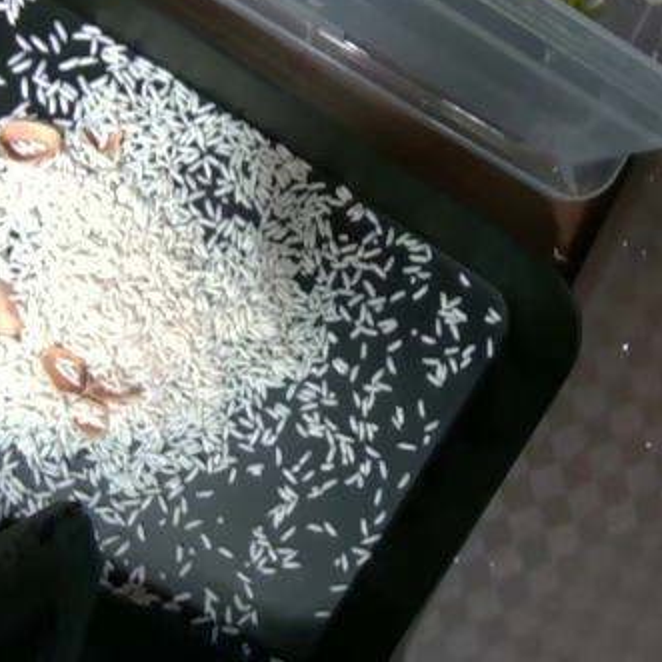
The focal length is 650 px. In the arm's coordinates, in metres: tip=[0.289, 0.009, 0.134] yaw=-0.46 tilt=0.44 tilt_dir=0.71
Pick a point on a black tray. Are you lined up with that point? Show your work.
Black tray: pixel (459, 481)
Where the gripper would land: (308, 376)
Offset right in the picture ≈ 0.053 m
Offset up in the picture ≈ -0.037 m
Picture right, in the arm's axes = (cos(yaw), sin(yaw)) = (cos(-0.46), sin(-0.46)) = (0.896, -0.444)
Picture up, in the arm's axes = (-sin(yaw), cos(yaw)) = (0.444, 0.896)
Move = offset right × picture right + offset up × picture up = 0.053 × (0.896, -0.444) + (-0.037) × (0.444, 0.896) = (0.031, -0.057) m
New position = tip + move = (0.289, 0.009) + (0.031, -0.057) = (0.320, -0.048) m
Distance to move = √(0.031² + (-0.057)²) = 0.065 m
Lined up (within 0.02 m)? 0.065 ≥ 0.02, so no
